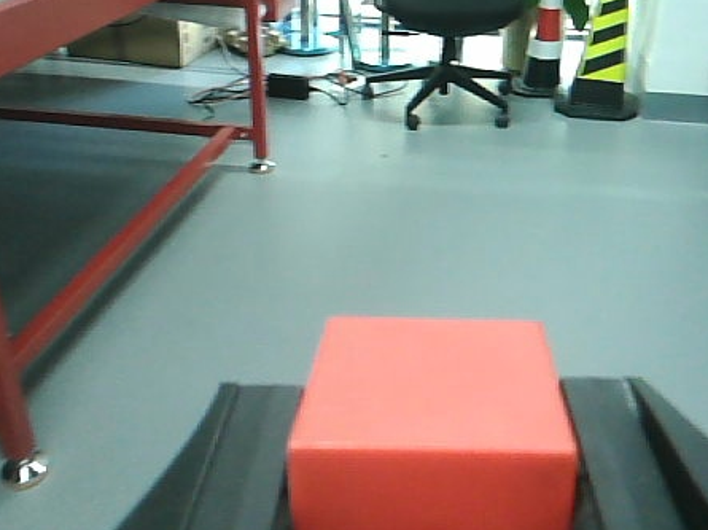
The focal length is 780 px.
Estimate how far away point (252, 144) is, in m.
2.81
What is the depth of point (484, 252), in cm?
215.5
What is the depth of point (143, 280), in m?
2.00
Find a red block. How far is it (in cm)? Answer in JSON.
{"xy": [433, 448], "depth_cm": 8.9}
